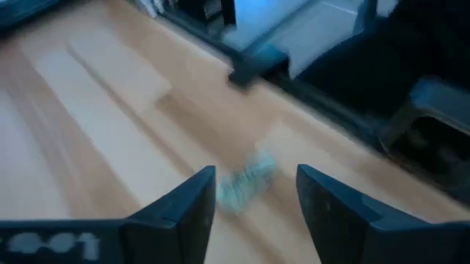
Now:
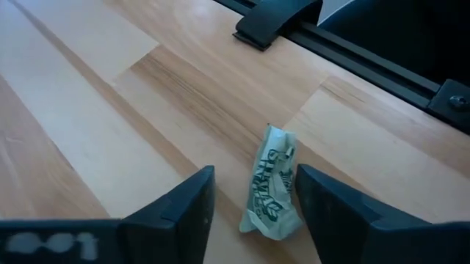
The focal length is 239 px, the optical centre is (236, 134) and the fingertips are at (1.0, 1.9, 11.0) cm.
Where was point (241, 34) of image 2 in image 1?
[231, 81]
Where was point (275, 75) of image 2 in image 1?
[252, 111]
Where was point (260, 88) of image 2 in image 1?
[241, 119]
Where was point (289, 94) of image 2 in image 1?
[260, 124]
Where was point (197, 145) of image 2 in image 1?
[198, 158]
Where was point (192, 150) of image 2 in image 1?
[195, 162]
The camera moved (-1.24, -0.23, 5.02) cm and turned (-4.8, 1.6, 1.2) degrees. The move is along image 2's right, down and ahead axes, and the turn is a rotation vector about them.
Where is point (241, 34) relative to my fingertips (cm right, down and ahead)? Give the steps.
In image 1: (231, 81)
Lens distortion: small
Without the rotation = (231, 81) rotated by (4.8, -1.6, -1.2) degrees = (223, 60)
Disparity in y = 60 − 34 = 26 px
Pixels from centre = 60 − 134 = -74 px
Depth = (focal length × move down − pixels from centre × move ahead) ÷ disparity = (239 × (-0.23) − (-74) × 5.02) ÷ 26 = (-54.97 − (-371.48)) ÷ 26 = 316.51 ÷ 26 = 12.2 cm
Right of the camera = (x − centre x) × depth ÷ focal length = (241 − 236) × 12.2 ÷ 239 = 0.3 cm
Down from the camera = (y − centre y) × depth ÷ focal length = (34 − 134) × 12.2 ÷ 239 = -5.1 cm
Offset = (right, down, depth) − fingertips = (0.3, -5.1, 12.2) − (1.0, 1.9, 11.0) = (-0.7, -7.0, 1.2) cm
Between the fingers? no
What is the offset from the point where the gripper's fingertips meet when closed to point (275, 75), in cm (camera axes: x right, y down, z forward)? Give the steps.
In image 1: (252, 111)
Lens distortion: small
Without the rotation = (252, 111) rotated by (4.8, -1.6, -1.2) degrees = (245, 90)
Disparity in x = 245 − 275 = -30 px
Pixels from centre = 245 − 236 = 9 px
Depth = (focal length × move right − pixels from centre × move ahead) ÷ disparity = (239 × (-1.24) − 9 × 5.02) ÷ (-30) = (-296.36 − 45.18) ÷ (-30) = -341.54 ÷ (-30) = 11.4 cm
Right of the camera = (x − centre x) × depth ÷ focal length = (275 − 236) × 11.4 ÷ 239 = 1.9 cm
Down from the camera = (y − centre y) × depth ÷ focal length = (75 − 134) × 11.4 ÷ 239 = -2.8 cm
Offset = (right, down, depth) − fingertips = (1.9, -2.8, 11.4) − (1.0, 1.9, 11.0) = (0.9, -4.7, 0.4) cm
Between the fingers? no
